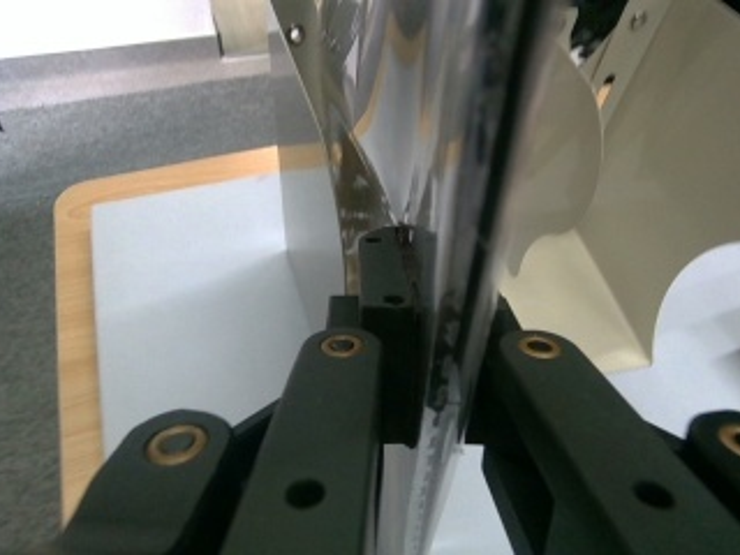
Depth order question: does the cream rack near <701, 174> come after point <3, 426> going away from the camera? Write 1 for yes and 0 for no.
0
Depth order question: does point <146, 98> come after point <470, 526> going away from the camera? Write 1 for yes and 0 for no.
1
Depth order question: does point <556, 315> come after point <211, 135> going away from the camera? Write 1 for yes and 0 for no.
0
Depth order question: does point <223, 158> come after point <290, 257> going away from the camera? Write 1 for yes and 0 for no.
1
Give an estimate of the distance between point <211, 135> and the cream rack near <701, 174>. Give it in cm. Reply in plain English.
My estimate is 135 cm.
